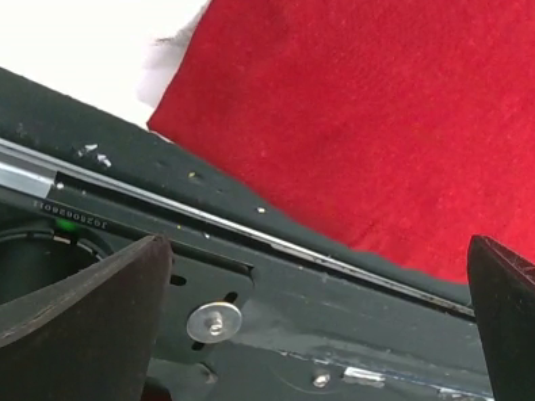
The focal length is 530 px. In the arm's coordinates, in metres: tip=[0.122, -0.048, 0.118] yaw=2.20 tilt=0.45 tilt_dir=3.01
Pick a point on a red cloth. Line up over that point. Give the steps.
Red cloth: at (451, 46)
Spot straight below the gripper: (250, 107)
Offset right in the picture ≈ 0.098 m
Offset up in the picture ≈ 0.016 m
Picture right, in the arm's axes = (cos(yaw), sin(yaw)) = (cos(2.20), sin(2.20)) = (-0.589, 0.808)
Picture up, in the arm's axes = (-sin(yaw), cos(yaw)) = (-0.808, -0.589)
Move = offset right * picture right + offset up * picture up = 0.098 * (-0.589, 0.808) + 0.016 * (-0.808, -0.589) = (-0.071, 0.070) m
Target = tip + move = (0.122, -0.048) + (-0.071, 0.070) = (0.051, 0.022) m
Length of the move = sqrt((-0.071)^2 + 0.070^2) = 0.100 m
Lined up before the move (within 0.02 m)? 0.100 >= 0.02, so no
